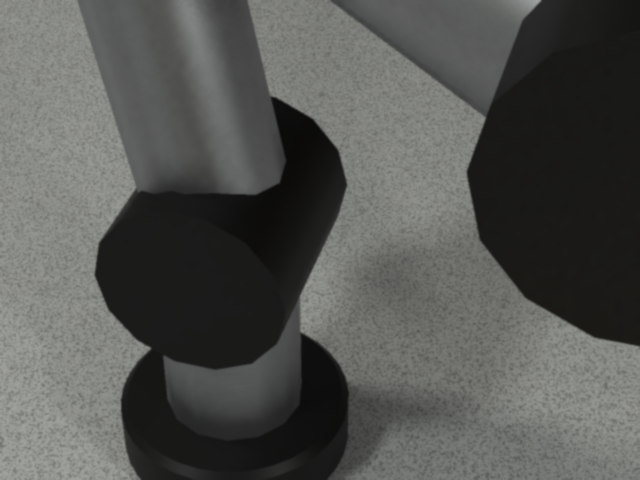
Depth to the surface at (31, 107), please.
41in

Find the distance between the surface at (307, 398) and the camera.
30in

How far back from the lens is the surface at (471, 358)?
33in

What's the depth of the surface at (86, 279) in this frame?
35in

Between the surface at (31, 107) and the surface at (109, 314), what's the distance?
10in

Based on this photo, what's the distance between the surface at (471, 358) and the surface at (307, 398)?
5in

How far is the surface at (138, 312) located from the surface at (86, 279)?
9in

